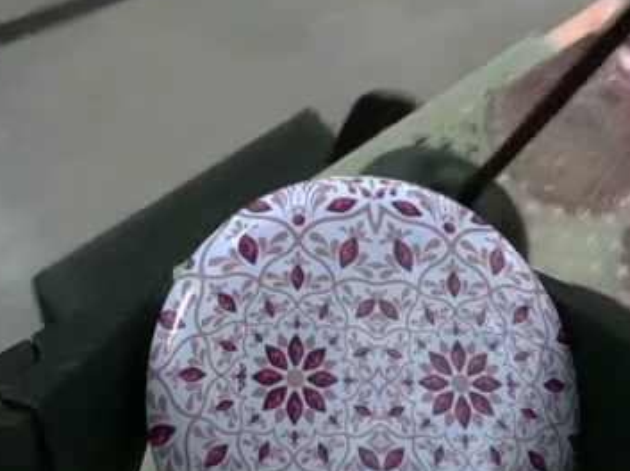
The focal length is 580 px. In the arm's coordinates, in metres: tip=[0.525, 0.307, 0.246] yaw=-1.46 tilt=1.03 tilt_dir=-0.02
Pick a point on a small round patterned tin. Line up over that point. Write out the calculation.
Small round patterned tin: at (363, 348)
Spot straight below the gripper: (345, 292)
Gap right in the image ≈ -0.004 m
Gap up in the image ≈ -0.021 m
Image right, in the arm's axes = (cos(yaw), sin(yaw)) = (cos(-1.46), sin(-1.46)) = (0.111, -0.994)
Image up, in the arm's axes = (-sin(yaw), cos(yaw)) = (0.994, 0.111)
Move = gap right * image right + gap up * image up = -0.004 * (0.111, -0.994) + (-0.021) * (0.994, 0.111) = (-0.021, 0.002) m
Target = tip + move = (0.525, 0.307) + (-0.021, 0.002) = (0.504, 0.309) m
Length of the move = sqrt((-0.021)^2 + 0.002^2) = 0.021 m
Lined up before the move (within 0.02 m)? 0.021 >= 0.02, so no
